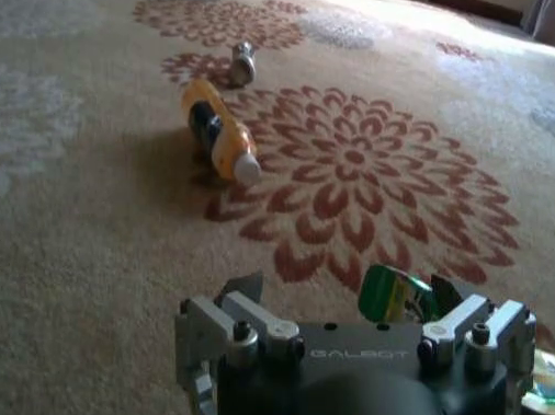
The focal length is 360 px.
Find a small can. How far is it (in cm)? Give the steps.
Position in the image: (241, 64)
Endpoints: (242, 42), (242, 85)
Size in pixels = 85 - 42 = 43 px
Actual size ≈ 9.4 cm
Depth = focal length * actual size / size in pixels = 360 * 9.4 / 43 = 78.7 cm
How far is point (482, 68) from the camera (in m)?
1.394
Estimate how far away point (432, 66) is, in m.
1.264
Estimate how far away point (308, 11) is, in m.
1.639
